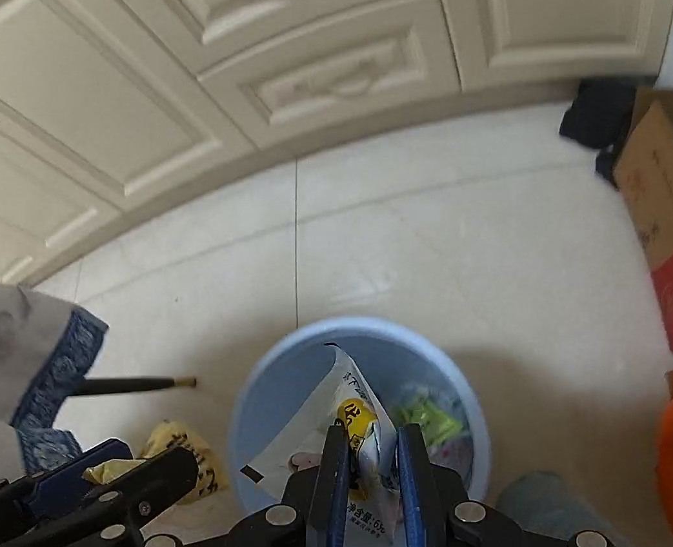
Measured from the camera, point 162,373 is thirty inches away.
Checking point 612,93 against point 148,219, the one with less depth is point 612,93.
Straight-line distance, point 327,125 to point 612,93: twenty-one inches.
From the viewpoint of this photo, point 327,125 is twenty-nine inches away.
